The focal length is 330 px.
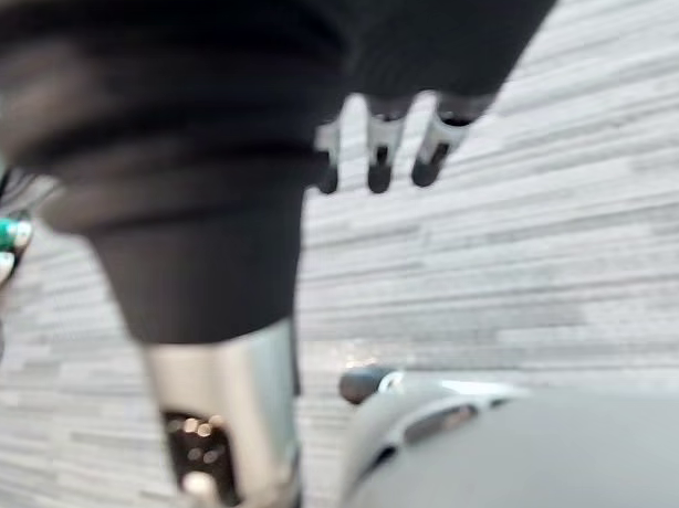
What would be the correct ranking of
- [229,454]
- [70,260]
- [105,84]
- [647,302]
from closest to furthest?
[105,84] → [229,454] → [647,302] → [70,260]

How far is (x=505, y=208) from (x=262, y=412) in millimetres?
602

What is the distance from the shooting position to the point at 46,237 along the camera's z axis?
1149 millimetres

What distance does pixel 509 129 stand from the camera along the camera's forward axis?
0.613 meters

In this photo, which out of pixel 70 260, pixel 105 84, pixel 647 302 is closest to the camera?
pixel 105 84

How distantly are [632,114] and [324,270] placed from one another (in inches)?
22.78

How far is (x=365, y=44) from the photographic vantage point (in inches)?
2.48

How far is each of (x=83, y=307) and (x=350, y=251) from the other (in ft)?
2.756

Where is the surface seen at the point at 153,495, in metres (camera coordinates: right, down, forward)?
(-0.394, 0.512, 0.662)

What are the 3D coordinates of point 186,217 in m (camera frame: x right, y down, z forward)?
(-0.022, -0.005, 0.046)

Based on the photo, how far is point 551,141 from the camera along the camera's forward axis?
58.2cm

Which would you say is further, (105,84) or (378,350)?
(378,350)

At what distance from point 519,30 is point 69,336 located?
4.026ft

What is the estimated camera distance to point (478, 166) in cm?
61.2

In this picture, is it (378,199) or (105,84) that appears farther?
(378,199)

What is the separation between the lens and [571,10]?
0.646 m

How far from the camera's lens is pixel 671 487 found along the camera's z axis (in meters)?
0.125

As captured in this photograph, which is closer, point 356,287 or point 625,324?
point 625,324

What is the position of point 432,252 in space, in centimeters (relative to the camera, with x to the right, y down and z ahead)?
(16.5, -0.3, 59.3)

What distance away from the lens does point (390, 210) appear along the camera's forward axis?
0.646 meters

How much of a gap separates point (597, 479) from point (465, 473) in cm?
5.6

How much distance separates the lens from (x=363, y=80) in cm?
7.4

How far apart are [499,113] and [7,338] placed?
1599mm
